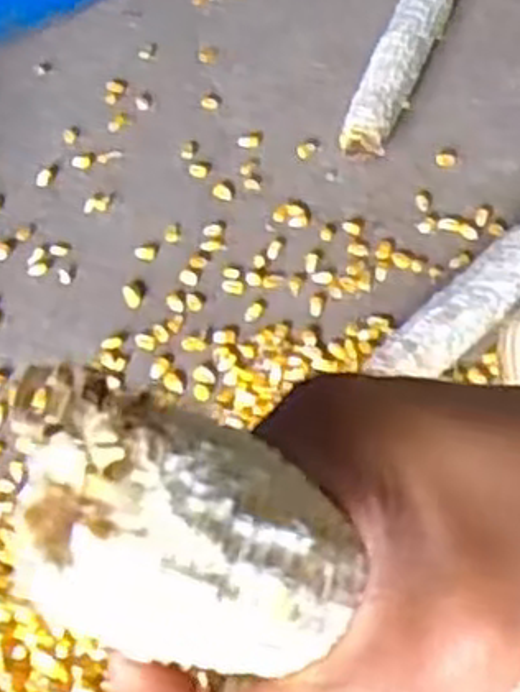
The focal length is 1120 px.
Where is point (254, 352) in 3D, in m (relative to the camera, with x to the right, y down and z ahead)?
(-0.003, 0.003, 0.705)

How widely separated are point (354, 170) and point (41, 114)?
0.743ft

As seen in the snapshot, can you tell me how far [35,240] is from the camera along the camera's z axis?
0.746 metres

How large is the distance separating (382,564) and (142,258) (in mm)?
563

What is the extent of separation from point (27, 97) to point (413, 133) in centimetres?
27.8

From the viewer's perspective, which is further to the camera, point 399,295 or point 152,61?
point 152,61

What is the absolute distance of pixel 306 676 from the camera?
0.630 ft

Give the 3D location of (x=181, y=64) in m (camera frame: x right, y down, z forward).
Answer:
(-0.058, -0.209, 0.823)

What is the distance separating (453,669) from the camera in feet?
0.611

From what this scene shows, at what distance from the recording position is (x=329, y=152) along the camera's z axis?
781mm

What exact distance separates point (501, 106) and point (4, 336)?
38.7 centimetres

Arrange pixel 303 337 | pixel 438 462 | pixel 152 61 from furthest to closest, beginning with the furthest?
pixel 152 61 → pixel 303 337 → pixel 438 462

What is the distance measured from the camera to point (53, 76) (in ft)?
2.639

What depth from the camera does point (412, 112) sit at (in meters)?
0.792

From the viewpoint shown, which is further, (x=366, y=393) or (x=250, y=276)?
(x=250, y=276)

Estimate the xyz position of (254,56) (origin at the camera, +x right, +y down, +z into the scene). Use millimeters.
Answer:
(-4, -217, 828)

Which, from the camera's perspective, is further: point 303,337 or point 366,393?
point 303,337

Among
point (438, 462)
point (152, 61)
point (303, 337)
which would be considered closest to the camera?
point (438, 462)

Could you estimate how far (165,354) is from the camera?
70.5 cm

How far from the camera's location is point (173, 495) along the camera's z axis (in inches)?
6.42

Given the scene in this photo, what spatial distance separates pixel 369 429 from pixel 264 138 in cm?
60.1

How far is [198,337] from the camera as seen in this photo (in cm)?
70.9
